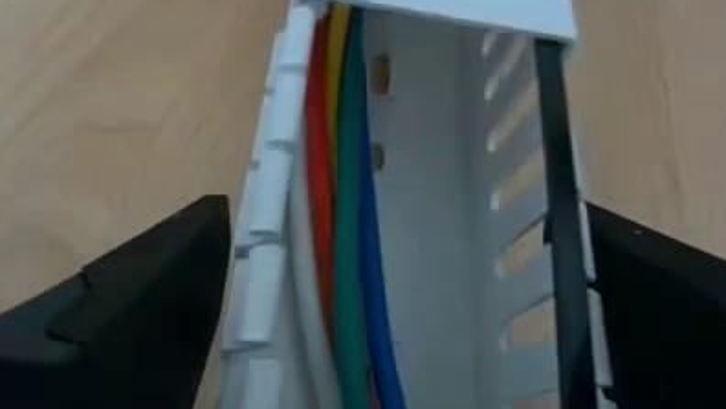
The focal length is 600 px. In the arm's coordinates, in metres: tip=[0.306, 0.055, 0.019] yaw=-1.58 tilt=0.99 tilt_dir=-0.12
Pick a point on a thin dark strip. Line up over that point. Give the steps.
Thin dark strip: pixel (552, 206)
Going straight down, the gripper lands at: (376, 260)
Offset right in the picture ≈ 0.018 m
Offset up in the picture ≈ -0.007 m (measured in the arm's xy plane; from this camera angle, the point appears above the landing spot)
Picture right, in the arm's axes = (cos(yaw), sin(yaw)) = (cos(-1.58), sin(-1.58)) = (-0.009, -1.000)
Picture up, in the arm's axes = (-sin(yaw), cos(yaw)) = (1.000, -0.009)
Move = offset right · picture right + offset up · picture up = 0.018 · (-0.009, -1.000) + (-0.007) · (1.000, -0.009) = (-0.007, -0.018) m
Target = tip + move = (0.306, 0.055) + (-0.007, -0.018) = (0.299, 0.037) m
Distance to move = √((-0.007)² + (-0.018)²) = 0.019 m
Lined up already (within 0.02 m)? 0.019 < 0.02, so yes
